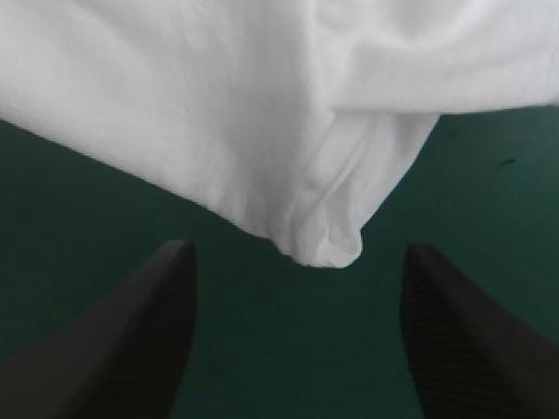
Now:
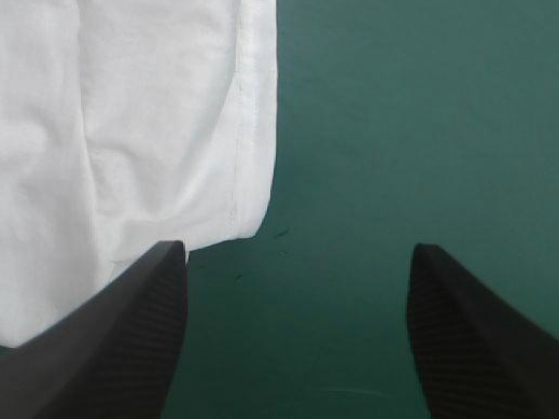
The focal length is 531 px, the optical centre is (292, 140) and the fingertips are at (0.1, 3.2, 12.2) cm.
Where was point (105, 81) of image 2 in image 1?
out of view
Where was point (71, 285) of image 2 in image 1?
[260, 130]
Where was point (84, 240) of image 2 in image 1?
[289, 65]
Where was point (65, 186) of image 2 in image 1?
out of view
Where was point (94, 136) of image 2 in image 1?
out of view
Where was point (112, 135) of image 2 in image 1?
out of view
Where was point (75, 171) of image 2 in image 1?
out of view
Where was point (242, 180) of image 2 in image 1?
out of view
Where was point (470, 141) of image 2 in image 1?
out of view
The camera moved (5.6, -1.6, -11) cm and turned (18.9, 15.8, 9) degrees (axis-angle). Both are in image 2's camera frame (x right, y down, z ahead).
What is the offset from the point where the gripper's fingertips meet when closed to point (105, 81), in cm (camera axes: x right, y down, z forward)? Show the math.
In image 1: out of view, so can't triangulate
Estimated depth: about 25.2 cm
Right of the camera = (x - centre x) * depth / focal length = (105 - 292) * 25.2 / 531 = -8.9 cm
Down from the camera = (y - centre y) * depth / focal length = (81 - 140) * 25.2 / 531 = -2.8 cm
Offset = (right, down, depth) - fingertips = (-8.9, -2.8, 25.2) - (0.1, 3.2, 12.2) = (-9.0, -6.0, 13.0) cm
Is that point where the fingertips would close? no
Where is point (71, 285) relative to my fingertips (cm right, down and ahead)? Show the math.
In image 1: (260, 130)
Lens distortion: small
With the camera's turn undone = (260, 130) rotated by (-18.9, -15.8, -9) degrees = (113, 334)
Disparity in y = 334 - 285 = 49 px
Pixels from centre = 334 - 140 = 194 px
Depth = (focal length * move down - pixels from centre * move ahead) / disparity = (531 * (-1.6) - 194 * (-11)) / 49 = (-849.6 - (-2134)) / 49 = 1284.4 / 49 = 26.2 cm
Right of the camera = (x - centre x) * depth / focal length = (71 - 292) * 26.2 / 531 = -10.9 cm
Down from the camera = (y - centre y) * depth / focal length = (285 - 140) * 26.2 / 531 = 7.2 cm
Offset = (right, down, depth) - fingertips = (-10.9, 7.2, 26.2) - (0.1, 3.2, 12.2) = (-11.0, 4.0, 14.0) cm
Is that point where the fingertips would close? no
